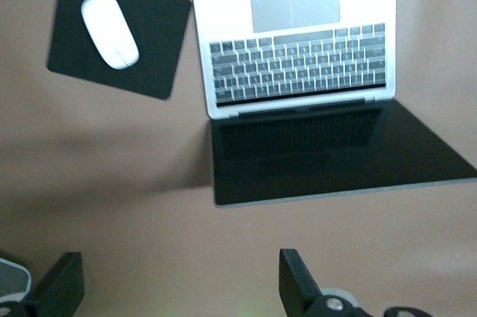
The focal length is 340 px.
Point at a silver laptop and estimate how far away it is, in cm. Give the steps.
Location: (296, 37)
Edge pixels: (200, 50), (394, 25)
Apparent span = √((394 - 200)² + (50 - 25)²) = 196 px
True span ≈ 29.9 cm
Distance from the camera = focal length · true span / apparent span = 340 · 29.9 / 196 = 51.9 cm
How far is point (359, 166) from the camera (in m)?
0.407
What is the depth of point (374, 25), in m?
0.506
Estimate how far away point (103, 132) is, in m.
0.559
